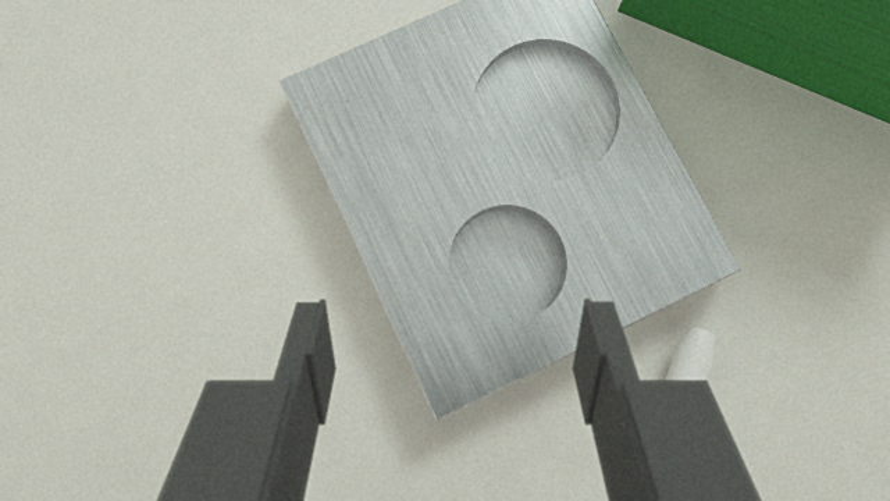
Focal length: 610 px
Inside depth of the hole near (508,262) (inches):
0.3
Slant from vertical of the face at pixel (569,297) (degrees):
89
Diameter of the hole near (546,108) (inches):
1.7
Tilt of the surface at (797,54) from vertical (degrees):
0
